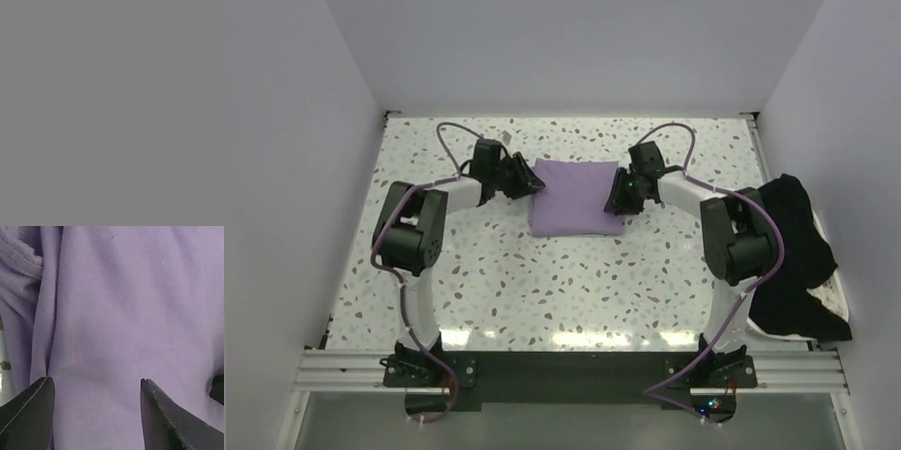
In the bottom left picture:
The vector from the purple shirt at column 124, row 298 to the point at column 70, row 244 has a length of 2.2 inches.
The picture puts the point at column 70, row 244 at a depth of 6.0 inches.
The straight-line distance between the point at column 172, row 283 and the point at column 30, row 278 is 4.1 inches.
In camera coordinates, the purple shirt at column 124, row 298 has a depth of 7.6 inches.
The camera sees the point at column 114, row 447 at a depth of 8.4 inches.
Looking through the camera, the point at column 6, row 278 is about 6.2 inches away.
